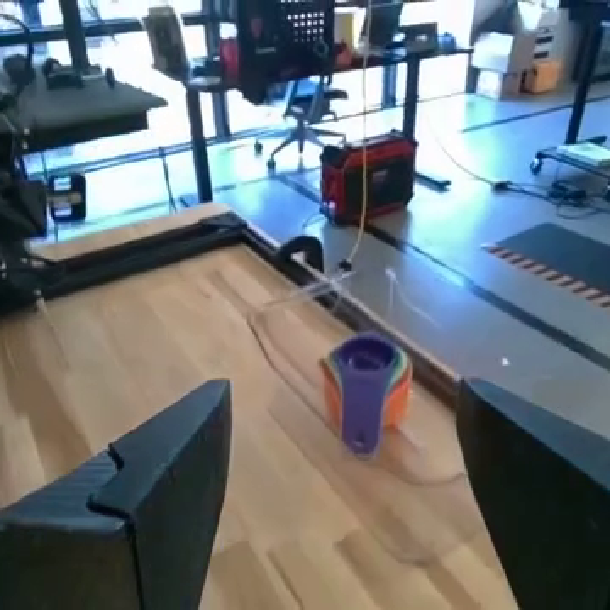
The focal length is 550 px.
fingertips to the purple cup at [363, 358]: 41.5 cm
